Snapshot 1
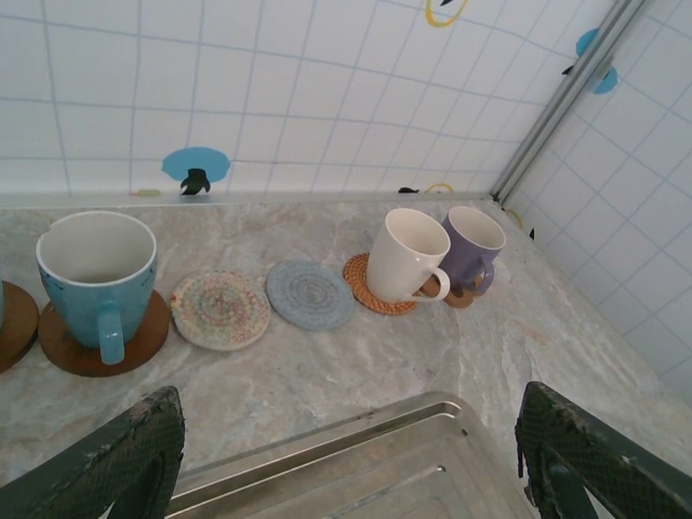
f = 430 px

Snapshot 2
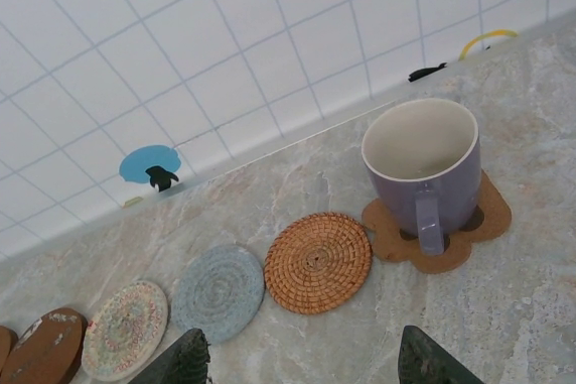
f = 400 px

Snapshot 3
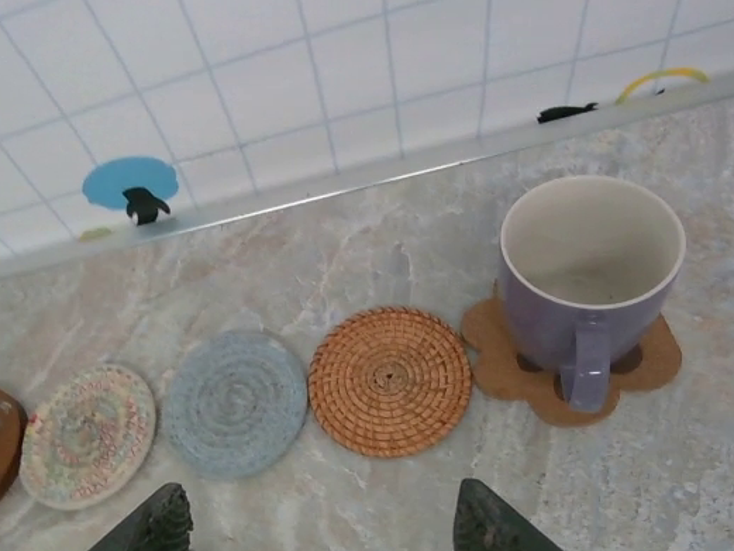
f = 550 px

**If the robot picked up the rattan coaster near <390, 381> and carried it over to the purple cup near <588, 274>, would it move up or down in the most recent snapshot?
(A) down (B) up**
(B) up

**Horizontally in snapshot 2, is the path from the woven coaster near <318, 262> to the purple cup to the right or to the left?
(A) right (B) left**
(A) right

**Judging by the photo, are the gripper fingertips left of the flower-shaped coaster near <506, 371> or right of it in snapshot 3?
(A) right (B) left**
(B) left

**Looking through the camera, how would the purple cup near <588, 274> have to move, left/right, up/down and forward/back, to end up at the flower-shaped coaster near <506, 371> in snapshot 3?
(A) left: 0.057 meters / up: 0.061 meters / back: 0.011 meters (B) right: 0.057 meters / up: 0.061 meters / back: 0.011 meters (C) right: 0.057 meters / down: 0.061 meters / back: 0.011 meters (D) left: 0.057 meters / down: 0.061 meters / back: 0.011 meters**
(D) left: 0.057 meters / down: 0.061 meters / back: 0.011 meters

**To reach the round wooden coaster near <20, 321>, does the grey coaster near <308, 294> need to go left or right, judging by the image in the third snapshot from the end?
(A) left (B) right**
(A) left

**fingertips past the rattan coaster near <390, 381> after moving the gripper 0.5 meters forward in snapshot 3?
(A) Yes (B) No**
(A) Yes

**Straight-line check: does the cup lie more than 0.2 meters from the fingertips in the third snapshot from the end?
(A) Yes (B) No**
(A) Yes

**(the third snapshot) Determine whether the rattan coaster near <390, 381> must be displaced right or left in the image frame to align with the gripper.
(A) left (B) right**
(A) left

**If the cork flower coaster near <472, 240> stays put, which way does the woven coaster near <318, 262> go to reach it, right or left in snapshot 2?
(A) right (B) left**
(A) right

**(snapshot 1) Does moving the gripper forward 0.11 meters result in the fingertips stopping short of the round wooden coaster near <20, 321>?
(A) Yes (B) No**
(A) Yes

